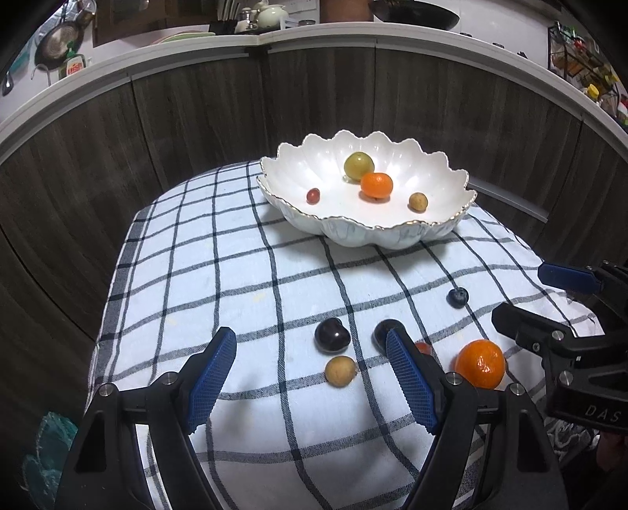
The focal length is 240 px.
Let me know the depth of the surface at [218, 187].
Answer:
389 millimetres
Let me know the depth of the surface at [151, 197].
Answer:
480 millimetres
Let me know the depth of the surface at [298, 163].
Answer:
356 millimetres
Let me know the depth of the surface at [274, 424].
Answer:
142 millimetres
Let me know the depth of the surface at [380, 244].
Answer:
229 millimetres
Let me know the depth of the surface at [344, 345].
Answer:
174 millimetres
